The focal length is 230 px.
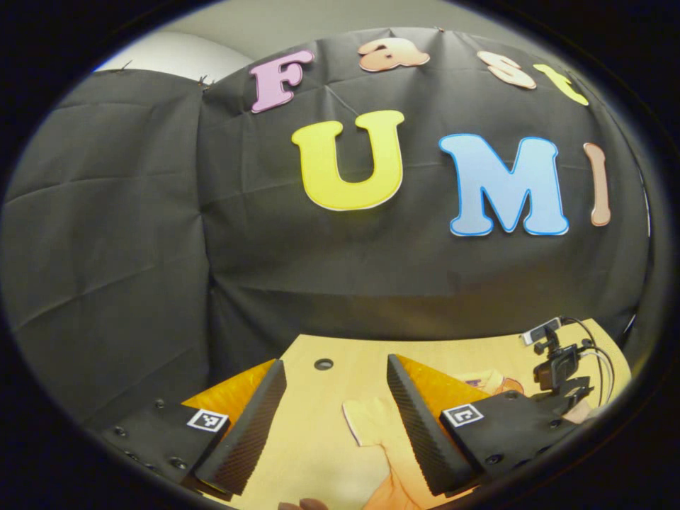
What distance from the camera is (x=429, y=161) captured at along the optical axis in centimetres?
54.2

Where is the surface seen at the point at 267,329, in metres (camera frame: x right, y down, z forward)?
(-0.281, 0.329, 0.804)

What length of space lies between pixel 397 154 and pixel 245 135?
0.562 m

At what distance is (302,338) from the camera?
741mm

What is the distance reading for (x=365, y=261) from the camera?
649 mm

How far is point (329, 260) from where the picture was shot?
0.682 metres

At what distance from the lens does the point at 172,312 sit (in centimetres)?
62.7

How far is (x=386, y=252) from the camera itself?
0.627 m

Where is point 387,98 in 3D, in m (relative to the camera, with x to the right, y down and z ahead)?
(0.149, -0.549, 0.532)

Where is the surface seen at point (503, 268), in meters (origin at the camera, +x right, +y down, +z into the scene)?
(0.472, 0.040, 0.531)

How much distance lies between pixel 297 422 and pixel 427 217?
662mm

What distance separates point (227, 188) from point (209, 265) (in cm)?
36.4

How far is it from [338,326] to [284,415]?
1.267 ft

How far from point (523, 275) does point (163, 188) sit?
123.1 cm

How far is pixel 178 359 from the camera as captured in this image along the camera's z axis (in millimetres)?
602

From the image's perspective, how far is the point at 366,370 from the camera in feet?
1.779

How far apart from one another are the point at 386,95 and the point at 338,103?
0.156m

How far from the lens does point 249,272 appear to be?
77.3 centimetres
